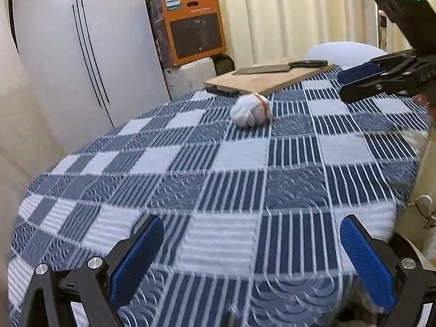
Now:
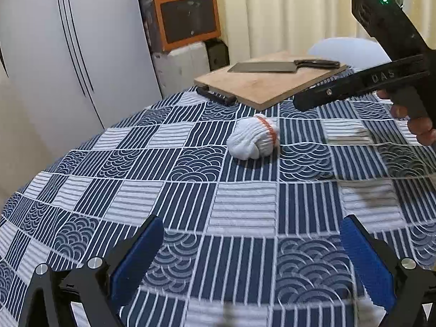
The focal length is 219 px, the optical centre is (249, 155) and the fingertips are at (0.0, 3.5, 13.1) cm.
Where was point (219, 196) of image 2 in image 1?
[223, 150]
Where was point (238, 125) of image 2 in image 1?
[239, 101]
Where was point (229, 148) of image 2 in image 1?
[232, 117]
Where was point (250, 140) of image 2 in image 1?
[247, 109]
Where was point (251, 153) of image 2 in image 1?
[248, 118]
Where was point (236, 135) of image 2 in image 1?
[236, 106]
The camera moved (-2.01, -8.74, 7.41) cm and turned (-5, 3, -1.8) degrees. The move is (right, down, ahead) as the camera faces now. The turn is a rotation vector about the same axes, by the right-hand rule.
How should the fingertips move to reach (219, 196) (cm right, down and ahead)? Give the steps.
Same point in image 1: (223, 150)
Lens distortion: small
Without the rotation = (223, 150) rotated by (5, -3, 1.8) degrees = (212, 130)
Shift in y = 130 - 196 = -66 px
Pixels from centre = 130 - 155 = -25 px
Depth = (focal length × move down - pixels from centre × move ahead) / shift = (219 × (-8.74) - (-25) × 7.41) / (-66) = (-1914.06 - (-185.25)) / (-66) = -1728.81 / (-66) = 26.2 cm
Right of the camera = (x - centre x) × depth / focal length = (219 - 249) × 26.2 / 219 = -3.6 cm
Down from the camera = (y - centre y) × depth / focal length = (196 - 155) × 26.2 / 219 = 4.9 cm
Offset = (right, down, depth) - fingertips = (-3.6, 4.9, 26.2) - (0.0, 3.5, 13.1) = (-3.6, 1.4, 13.1) cm
Between the fingers? no
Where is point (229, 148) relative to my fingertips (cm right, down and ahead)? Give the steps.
Same point in image 1: (232, 117)
Lens distortion: small
Without the rotation = (232, 117) rotated by (5, -3, 1.8) degrees = (221, 96)
Shift in y = 96 - 148 = -52 px
Pixels from centre = 96 - 155 = -59 px
Depth = (focal length × move down - pixels from centre × move ahead) / shift = (219 × (-8.74) - (-59) × 7.41) / (-52) = (-1914.06 - (-437.19)) / (-52) = -1476.87 / (-52) = 28.4 cm
Right of the camera = (x - centre x) × depth / focal length = (229 - 249) × 28.4 / 219 = -2.6 cm
Down from the camera = (y - centre y) × depth / focal length = (148 - 155) × 28.4 / 219 = -0.9 cm
Offset = (right, down, depth) - fingertips = (-2.6, -0.9, 28.4) - (0.0, 3.5, 13.1) = (-2.6, -4.4, 15.3) cm
Between the fingers? no
